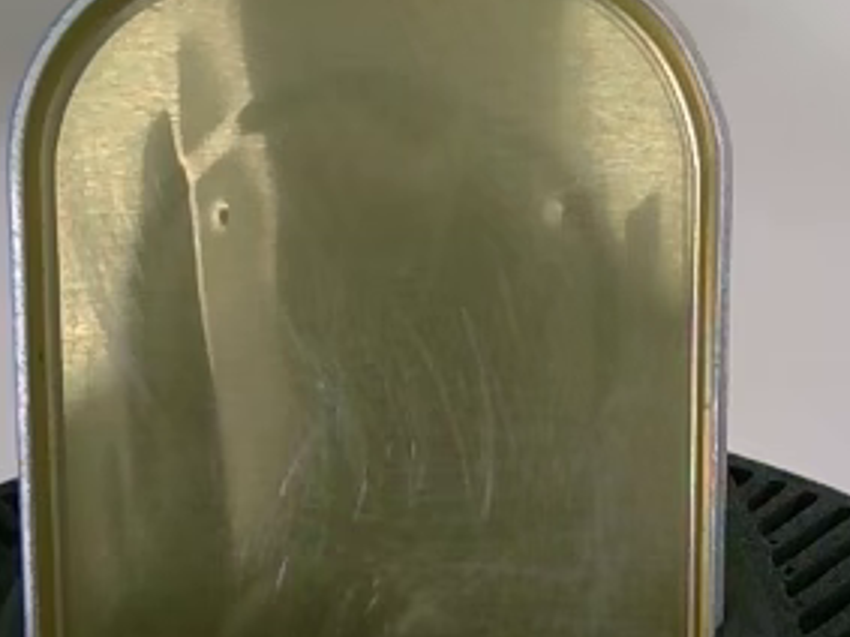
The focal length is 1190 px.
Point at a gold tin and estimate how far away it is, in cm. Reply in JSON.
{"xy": [370, 208], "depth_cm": 8.7}
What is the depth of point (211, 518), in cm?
8.7
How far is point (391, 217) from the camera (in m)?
0.087
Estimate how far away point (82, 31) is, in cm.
8.5
